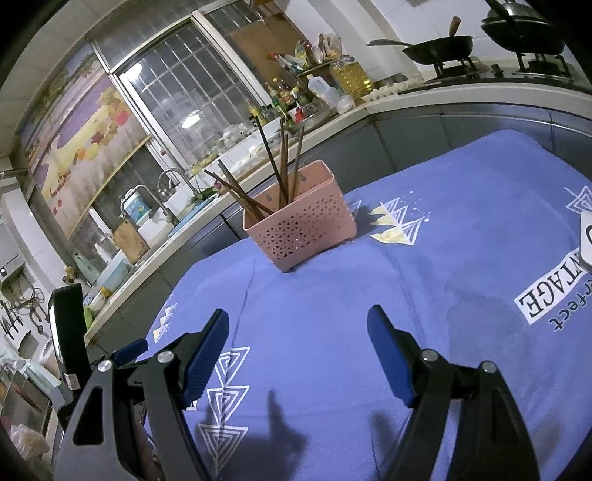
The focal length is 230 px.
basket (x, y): <302, 225>
